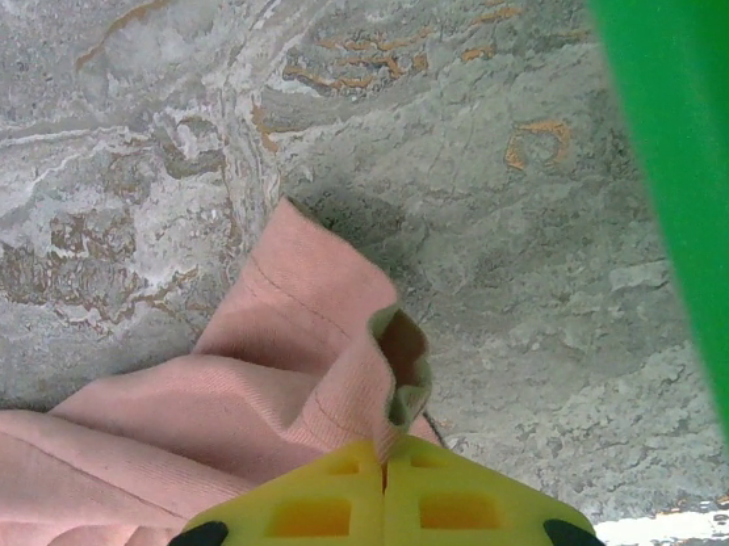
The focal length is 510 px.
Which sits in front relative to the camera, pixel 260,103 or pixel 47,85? Pixel 260,103
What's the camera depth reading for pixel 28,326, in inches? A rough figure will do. 9 inches
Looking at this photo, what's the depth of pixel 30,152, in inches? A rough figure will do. 8 inches
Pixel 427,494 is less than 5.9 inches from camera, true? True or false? True
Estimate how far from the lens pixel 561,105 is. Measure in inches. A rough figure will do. 4 inches
